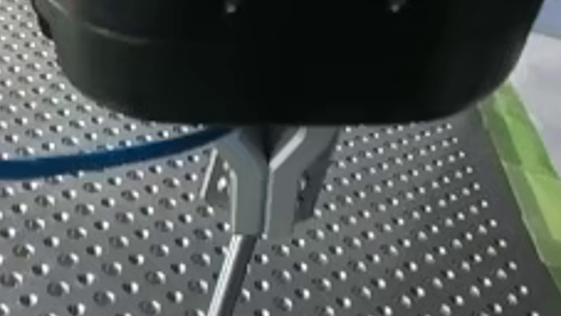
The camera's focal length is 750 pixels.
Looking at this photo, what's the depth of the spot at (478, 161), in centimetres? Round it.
Roughly 53 centimetres.
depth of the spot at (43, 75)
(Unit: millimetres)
470 millimetres, roughly.
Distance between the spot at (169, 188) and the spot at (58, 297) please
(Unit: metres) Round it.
I get 0.11 metres.
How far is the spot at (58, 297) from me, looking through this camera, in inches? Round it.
It's about 12 inches away.
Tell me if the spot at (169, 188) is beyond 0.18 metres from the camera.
Yep.
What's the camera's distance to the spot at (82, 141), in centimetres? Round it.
41 centimetres.
